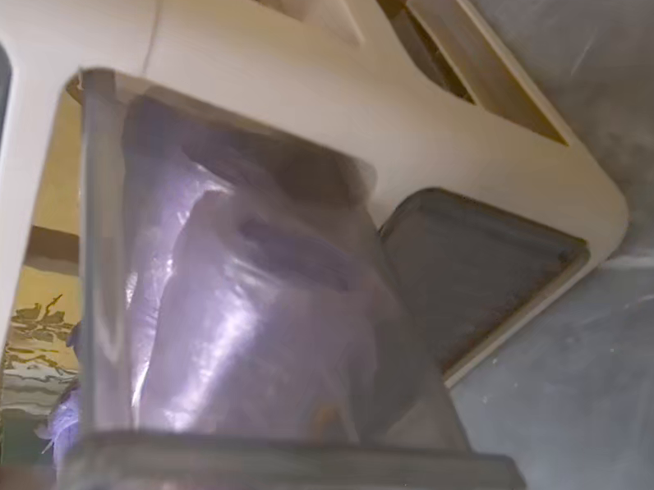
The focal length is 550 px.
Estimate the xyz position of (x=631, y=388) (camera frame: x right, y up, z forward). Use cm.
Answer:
(8.2, -3.8, 16.7)

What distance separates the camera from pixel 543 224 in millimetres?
157

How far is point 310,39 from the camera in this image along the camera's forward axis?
0.121 m

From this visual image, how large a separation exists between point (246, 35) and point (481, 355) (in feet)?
0.442

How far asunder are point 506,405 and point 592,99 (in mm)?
95

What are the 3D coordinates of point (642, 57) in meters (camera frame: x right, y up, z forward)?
(0.090, 0.050, 0.189)

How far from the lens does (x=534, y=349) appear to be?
0.193m

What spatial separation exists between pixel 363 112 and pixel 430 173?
0.076 ft

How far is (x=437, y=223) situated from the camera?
143 millimetres

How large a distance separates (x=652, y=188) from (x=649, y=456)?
2.72 inches

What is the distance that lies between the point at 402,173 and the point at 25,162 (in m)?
0.080

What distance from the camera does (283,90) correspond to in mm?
111

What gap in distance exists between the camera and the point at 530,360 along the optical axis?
193 mm

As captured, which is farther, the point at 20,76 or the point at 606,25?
the point at 606,25

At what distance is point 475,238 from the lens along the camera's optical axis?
15.0 cm

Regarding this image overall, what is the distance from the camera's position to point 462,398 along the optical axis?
0.210 m

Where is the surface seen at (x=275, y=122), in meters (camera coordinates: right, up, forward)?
(-0.011, 0.022, 0.113)

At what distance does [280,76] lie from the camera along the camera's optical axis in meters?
0.110
